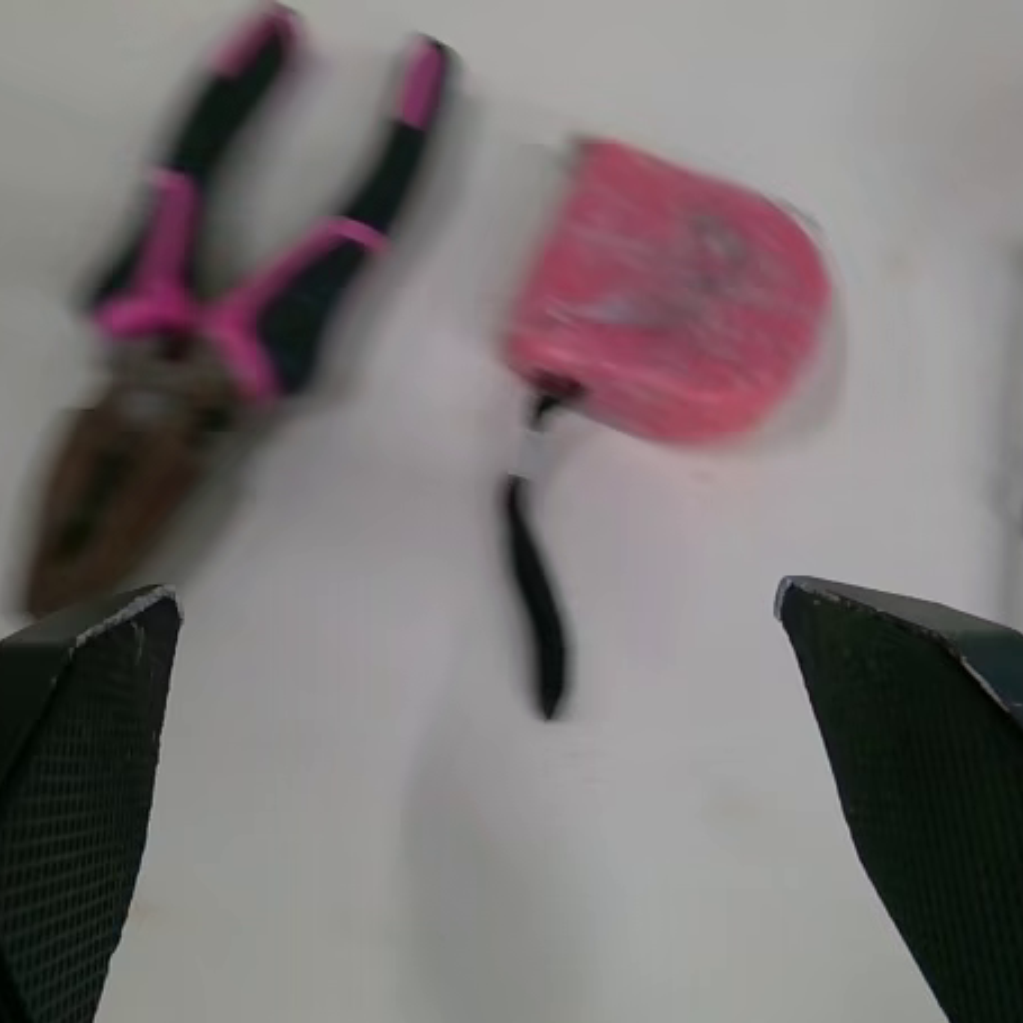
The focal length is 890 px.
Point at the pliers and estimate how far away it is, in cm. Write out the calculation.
Pixel: (210, 338)
Edges: (112, 261), (313, 370)
Size in pixels = sqrt((313 - 112)^2 + (370 - 261)^2) = 229 px
Real size ≈ 4.6 cm
Distance = focal length * real size / size in pixels = 890 * 4.6 / 229 = 17.9 cm
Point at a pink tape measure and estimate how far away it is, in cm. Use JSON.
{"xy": [671, 295], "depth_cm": 17.1}
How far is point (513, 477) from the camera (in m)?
0.170
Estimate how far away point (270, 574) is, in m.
0.162
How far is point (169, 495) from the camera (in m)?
0.158
